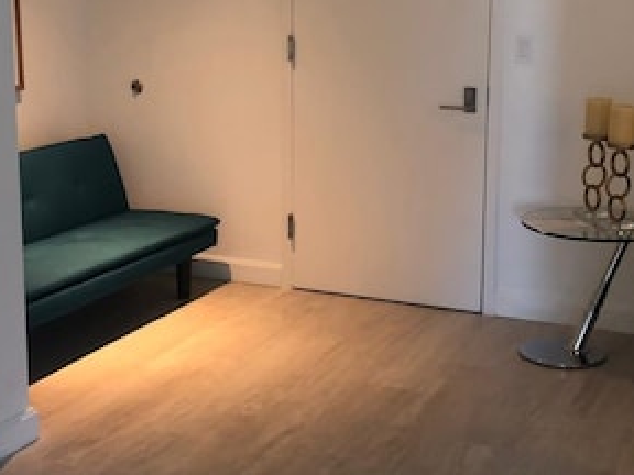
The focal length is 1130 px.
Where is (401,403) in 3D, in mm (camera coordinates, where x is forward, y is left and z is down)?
(3805, -283, 550)

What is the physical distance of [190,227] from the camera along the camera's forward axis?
4.75 metres

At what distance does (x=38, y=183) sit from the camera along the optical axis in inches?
178

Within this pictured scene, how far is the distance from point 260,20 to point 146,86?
66 cm

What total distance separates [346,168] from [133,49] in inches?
45.0

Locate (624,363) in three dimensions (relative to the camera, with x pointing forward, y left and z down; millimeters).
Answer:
(4140, -1122, 460)

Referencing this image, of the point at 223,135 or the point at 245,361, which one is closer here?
the point at 245,361

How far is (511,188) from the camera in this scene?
4.52 metres

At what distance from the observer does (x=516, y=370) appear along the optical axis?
4079 mm

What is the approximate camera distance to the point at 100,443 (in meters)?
3.51

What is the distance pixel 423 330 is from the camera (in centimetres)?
452

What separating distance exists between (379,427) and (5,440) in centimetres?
113

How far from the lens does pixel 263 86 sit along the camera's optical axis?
4881 mm

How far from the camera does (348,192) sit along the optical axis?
15.8 ft

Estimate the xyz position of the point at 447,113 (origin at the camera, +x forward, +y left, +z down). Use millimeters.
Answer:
(4556, -532, -506)

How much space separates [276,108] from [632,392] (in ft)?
6.37

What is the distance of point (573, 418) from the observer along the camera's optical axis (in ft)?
12.0

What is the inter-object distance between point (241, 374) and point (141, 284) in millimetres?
1227

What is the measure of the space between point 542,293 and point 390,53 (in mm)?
1156

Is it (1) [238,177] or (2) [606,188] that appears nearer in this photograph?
(2) [606,188]
